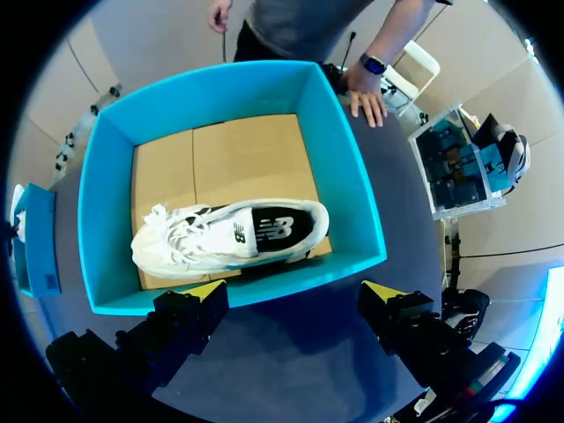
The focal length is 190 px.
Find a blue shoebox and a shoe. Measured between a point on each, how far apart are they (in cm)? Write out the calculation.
Blue shoebox: pixel (216, 94), depth: about 23.3 cm
Shoe: pixel (196, 241), depth: about 18.9 cm
Gap across the image: about 22.6 cm
Depth gap = 23.3 - 18.9 = 4.4 cm
Distance = sqrt(gap across the image^2 + depth gap^2) = sqrt(22.6^2 + 4.4^2) = 23.0 cm
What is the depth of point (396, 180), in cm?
38.0
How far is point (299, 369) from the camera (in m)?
0.267
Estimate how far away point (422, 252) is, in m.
0.368
